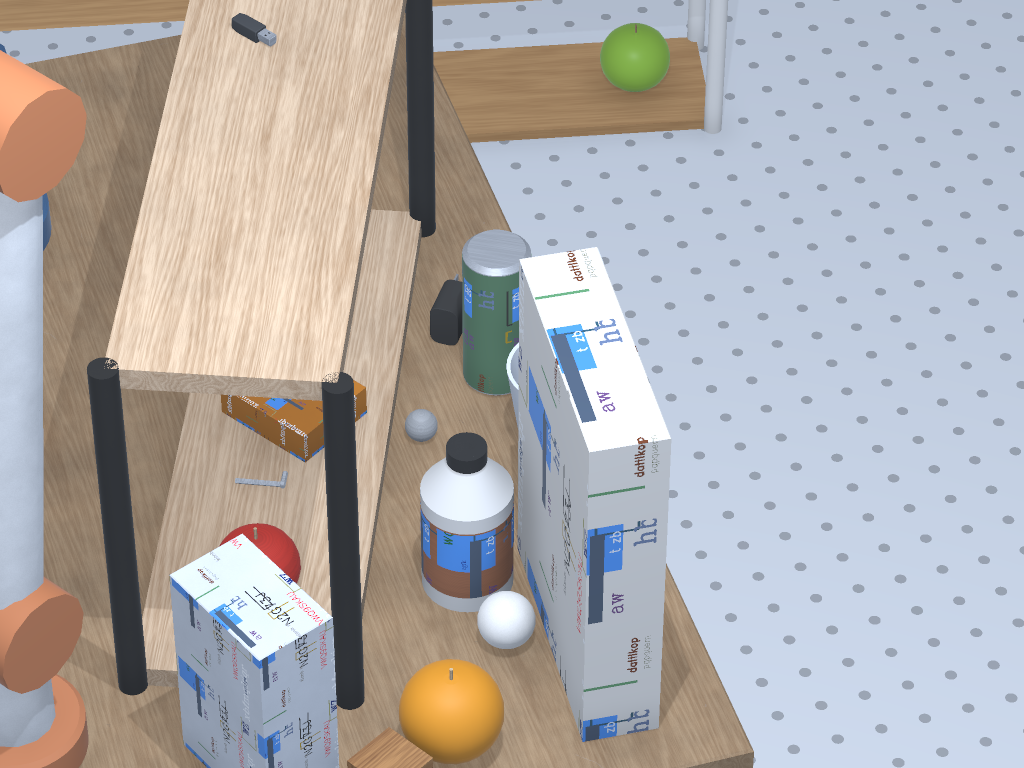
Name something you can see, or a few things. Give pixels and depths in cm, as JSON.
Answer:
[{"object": "bottle", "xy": [466, 526], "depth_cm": 281.1}, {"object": "plug", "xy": [447, 313], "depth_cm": 305.9}]

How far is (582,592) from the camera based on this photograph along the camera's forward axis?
8.813 ft

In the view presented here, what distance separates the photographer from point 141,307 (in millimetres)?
2646

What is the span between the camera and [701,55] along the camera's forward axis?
4534mm

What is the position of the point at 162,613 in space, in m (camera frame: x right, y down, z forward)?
(-0.257, 0.169, 2.848)

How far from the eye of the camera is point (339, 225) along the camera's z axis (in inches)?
106.61

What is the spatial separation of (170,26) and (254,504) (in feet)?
5.680

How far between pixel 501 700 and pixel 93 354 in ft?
1.715

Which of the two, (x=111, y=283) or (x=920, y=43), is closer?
(x=111, y=283)

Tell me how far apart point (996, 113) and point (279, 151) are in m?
1.847

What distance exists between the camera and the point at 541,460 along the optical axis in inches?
108.68

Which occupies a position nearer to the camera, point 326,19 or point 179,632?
point 179,632

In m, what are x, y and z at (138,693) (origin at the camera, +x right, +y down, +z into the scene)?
(-0.271, 0.225, 2.814)

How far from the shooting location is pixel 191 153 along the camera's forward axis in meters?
2.764

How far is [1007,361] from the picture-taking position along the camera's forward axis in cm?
415.8

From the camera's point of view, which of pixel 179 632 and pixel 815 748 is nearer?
pixel 179 632

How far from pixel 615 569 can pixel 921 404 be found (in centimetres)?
149.4

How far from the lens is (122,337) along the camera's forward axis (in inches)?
103.32
